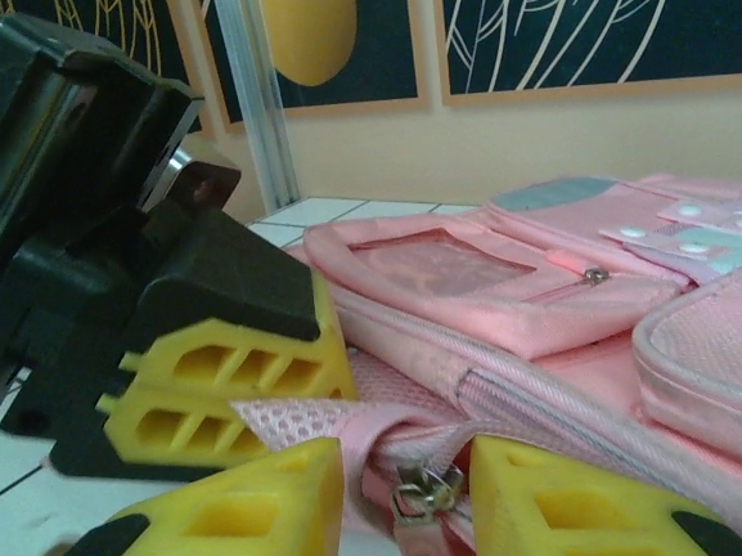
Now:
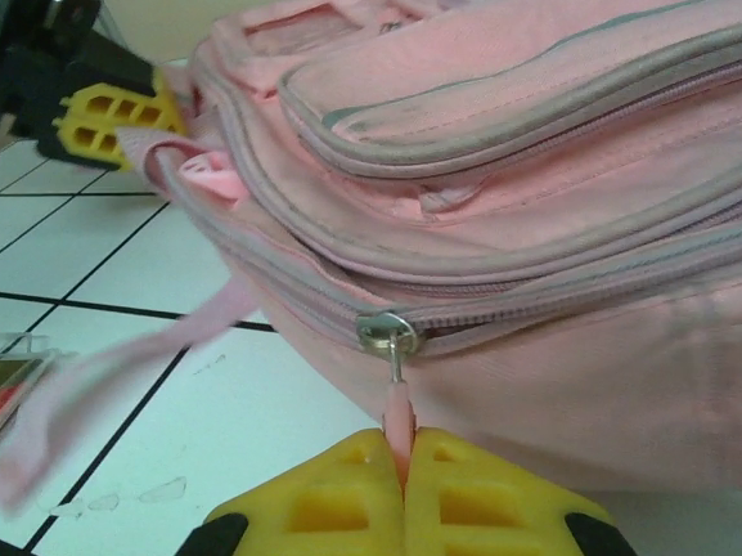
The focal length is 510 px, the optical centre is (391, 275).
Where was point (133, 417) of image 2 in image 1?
out of view
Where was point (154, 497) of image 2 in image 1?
out of view
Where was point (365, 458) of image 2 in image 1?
on the gripper
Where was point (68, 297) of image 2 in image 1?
hidden
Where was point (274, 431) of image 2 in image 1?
out of view
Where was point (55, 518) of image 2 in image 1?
out of view
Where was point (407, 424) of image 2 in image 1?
moved
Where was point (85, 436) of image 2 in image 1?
out of view
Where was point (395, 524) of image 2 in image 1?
on the gripper
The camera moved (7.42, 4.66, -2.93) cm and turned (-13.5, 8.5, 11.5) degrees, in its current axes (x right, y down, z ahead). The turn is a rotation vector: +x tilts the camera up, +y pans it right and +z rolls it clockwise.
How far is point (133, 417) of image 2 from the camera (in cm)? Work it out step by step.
Same point in image 1: out of view, so can't triangulate
Estimated depth ~ 18.7 cm
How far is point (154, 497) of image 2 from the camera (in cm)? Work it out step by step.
Same point in image 1: out of view, so can't triangulate
Estimated depth ~ 15.9 cm
